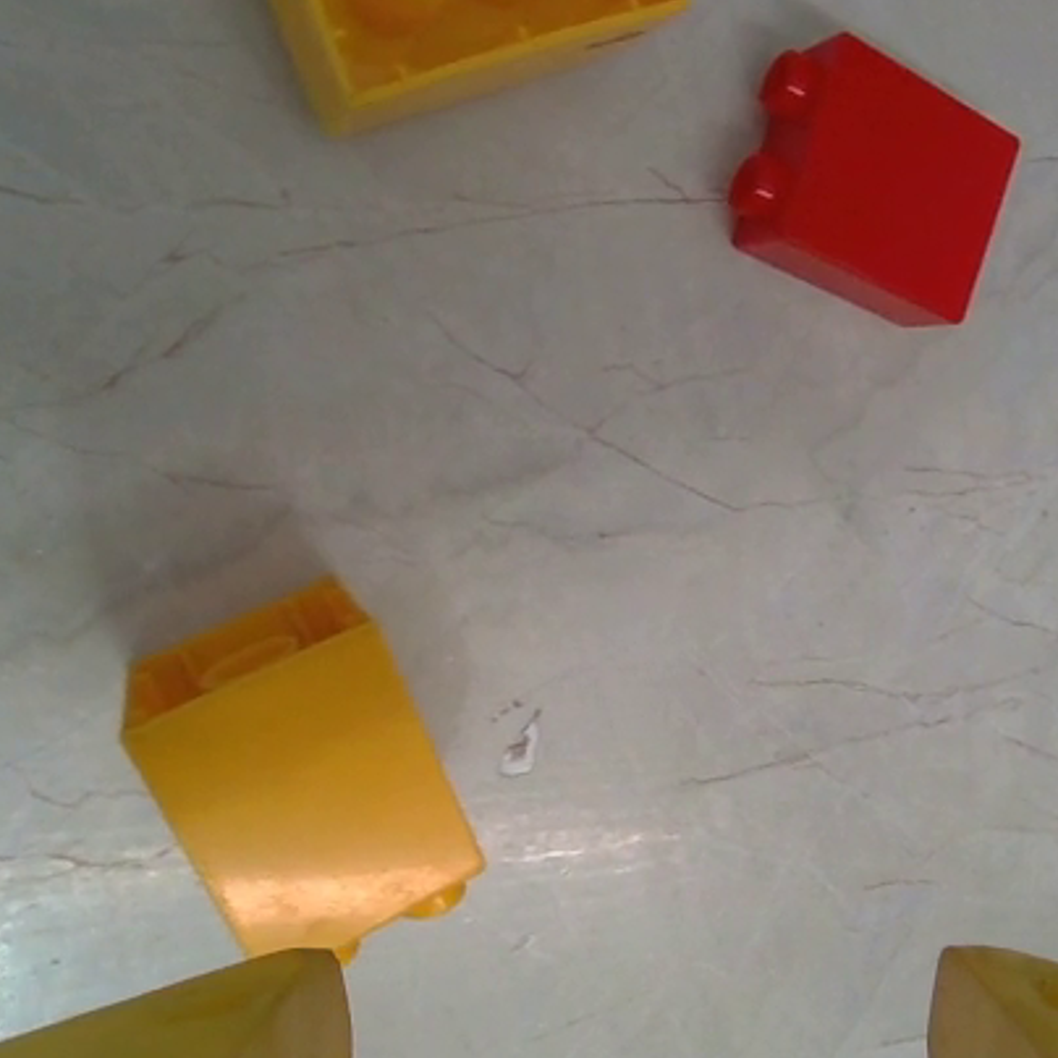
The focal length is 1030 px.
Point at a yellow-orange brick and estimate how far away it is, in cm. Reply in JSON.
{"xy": [299, 776], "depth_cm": 12.4}
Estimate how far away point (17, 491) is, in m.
0.133
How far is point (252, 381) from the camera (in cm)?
14.2
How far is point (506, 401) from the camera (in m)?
0.157
